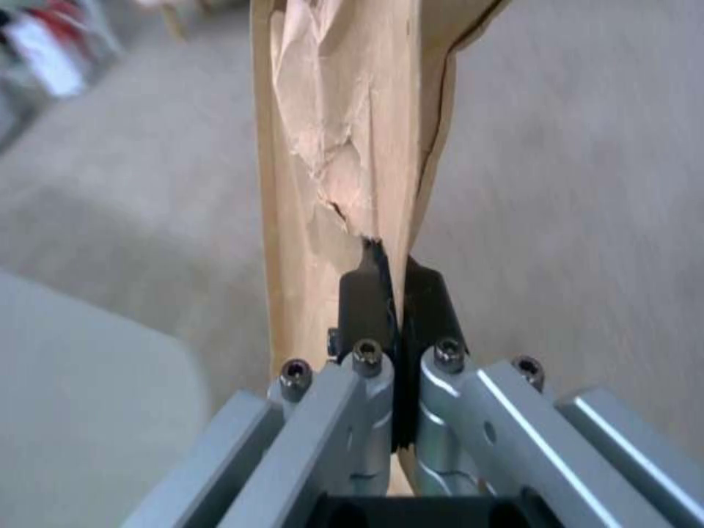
<question>Give me the depth of the spot at pixel (x=616, y=337). In cm, please.</question>
<answer>It's 45.2 centimeters away.</answer>
<question>Give me the depth of the spot at pixel (x=218, y=103). In cm, please.</question>
<answer>It's 116.0 centimeters away.</answer>
<question>Give me the depth of the spot at pixel (x=686, y=126). In cm, please.</question>
<answer>It's 56.0 centimeters away.</answer>
<question>Give me the depth of the spot at pixel (x=512, y=221). In cm, please.</question>
<answer>It's 58.4 centimeters away.</answer>
<question>Give me the depth of the spot at pixel (x=202, y=125). In cm, please.</question>
<answer>It's 112.5 centimeters away.</answer>
<question>Give me the depth of the spot at pixel (x=125, y=148). In cm, please.</question>
<answer>It's 123.7 centimeters away.</answer>
<question>I want to know how far the spot at pixel (x=551, y=270) is from the camera. In cm, please.</question>
<answer>Roughly 52.4 centimeters from the viewpoint.</answer>
<question>Let me check the distance from the spot at pixel (x=686, y=126) to the spot at pixel (x=218, y=103). In cm, please.</question>
<answer>I get 116.1 centimeters.</answer>
